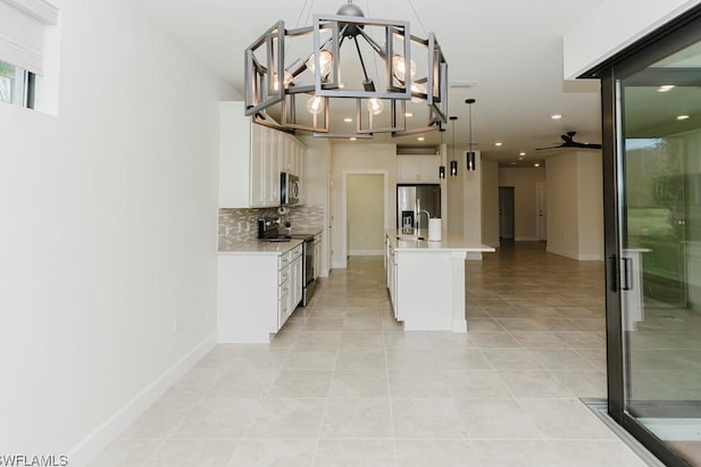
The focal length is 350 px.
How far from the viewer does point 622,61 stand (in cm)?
202

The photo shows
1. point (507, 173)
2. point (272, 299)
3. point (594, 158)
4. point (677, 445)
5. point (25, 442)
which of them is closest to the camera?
point (25, 442)

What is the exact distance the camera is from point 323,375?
2.67 metres

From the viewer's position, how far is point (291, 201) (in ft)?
16.1

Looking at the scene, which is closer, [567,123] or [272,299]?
[272,299]

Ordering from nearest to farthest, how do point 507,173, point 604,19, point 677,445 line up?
point 677,445 < point 604,19 < point 507,173

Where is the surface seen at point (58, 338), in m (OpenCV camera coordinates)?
(-1.35, 0.48, 1.63)

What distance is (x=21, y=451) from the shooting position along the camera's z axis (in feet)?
4.75

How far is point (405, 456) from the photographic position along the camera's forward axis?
5.78 ft

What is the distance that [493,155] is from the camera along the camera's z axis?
9.58 metres

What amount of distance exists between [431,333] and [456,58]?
2.63m

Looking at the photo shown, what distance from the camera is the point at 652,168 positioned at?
1900mm

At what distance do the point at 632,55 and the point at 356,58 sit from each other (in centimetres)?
192

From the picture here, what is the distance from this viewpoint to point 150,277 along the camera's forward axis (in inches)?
91.2

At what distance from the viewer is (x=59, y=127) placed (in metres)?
1.63

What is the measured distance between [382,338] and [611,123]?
2524 mm

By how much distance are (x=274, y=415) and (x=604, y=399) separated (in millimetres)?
2131

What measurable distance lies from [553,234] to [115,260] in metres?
10.2

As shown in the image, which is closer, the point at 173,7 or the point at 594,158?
the point at 173,7

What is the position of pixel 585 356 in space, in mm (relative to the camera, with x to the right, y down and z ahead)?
(2012, 1049, 2997)

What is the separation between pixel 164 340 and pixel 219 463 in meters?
1.07

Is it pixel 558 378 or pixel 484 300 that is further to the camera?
pixel 484 300

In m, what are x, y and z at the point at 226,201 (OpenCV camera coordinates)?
(-1.20, -0.31, 3.41)
